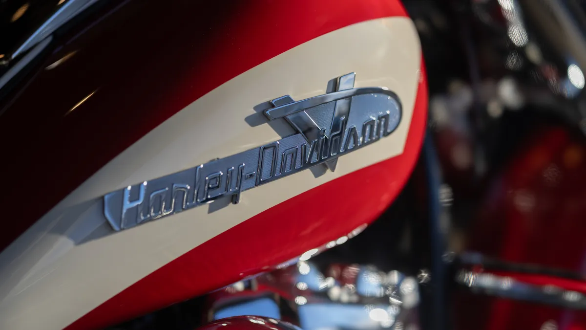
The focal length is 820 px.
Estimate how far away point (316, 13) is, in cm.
57.8
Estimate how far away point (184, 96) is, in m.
0.54
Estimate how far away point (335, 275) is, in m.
0.77
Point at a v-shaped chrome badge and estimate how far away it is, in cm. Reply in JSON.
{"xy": [270, 160], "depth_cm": 56.0}
